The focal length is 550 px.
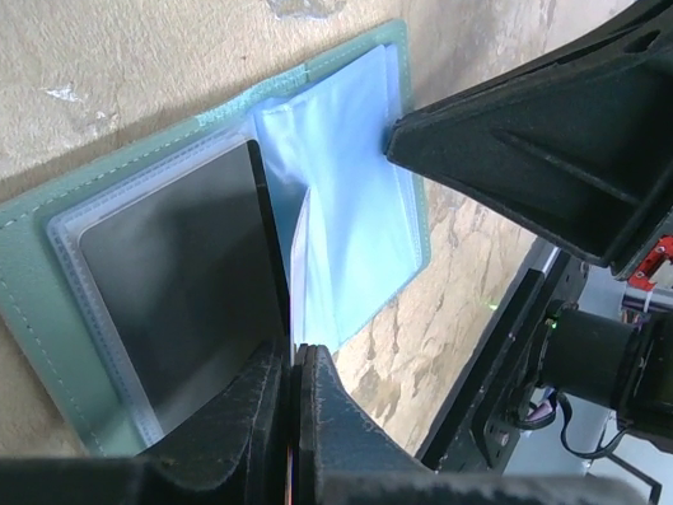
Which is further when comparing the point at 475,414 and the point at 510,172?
the point at 475,414

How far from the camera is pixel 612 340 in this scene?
381mm

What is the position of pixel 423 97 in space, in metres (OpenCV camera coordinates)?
(0.035, -0.063, 0.225)

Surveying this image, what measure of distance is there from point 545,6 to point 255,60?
223 mm

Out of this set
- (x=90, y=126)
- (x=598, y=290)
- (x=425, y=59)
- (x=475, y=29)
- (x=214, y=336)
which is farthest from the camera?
(x=598, y=290)

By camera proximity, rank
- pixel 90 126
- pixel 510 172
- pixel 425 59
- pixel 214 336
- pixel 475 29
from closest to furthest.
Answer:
pixel 90 126 → pixel 214 336 → pixel 510 172 → pixel 425 59 → pixel 475 29

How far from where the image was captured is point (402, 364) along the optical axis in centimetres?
26.9

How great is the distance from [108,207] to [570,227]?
141 millimetres

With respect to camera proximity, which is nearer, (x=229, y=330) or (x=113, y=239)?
(x=113, y=239)

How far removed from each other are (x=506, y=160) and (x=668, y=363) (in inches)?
9.64

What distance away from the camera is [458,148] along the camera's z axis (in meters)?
0.183

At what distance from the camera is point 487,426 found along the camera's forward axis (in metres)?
0.365

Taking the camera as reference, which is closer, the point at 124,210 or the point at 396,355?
the point at 124,210

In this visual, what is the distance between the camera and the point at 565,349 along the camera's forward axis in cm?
39.3

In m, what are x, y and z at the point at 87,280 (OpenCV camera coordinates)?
(-0.054, 0.006, 0.118)

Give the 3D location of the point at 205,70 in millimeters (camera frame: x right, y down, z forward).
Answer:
(-33, -46, 139)

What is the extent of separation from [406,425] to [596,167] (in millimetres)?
175

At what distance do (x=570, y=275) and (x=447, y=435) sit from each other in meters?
0.174

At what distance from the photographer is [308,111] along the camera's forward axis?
0.539 ft

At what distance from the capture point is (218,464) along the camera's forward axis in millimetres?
68

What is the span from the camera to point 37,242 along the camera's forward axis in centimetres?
11.1

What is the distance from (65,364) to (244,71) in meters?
0.087

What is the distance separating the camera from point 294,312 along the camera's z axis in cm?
16.9
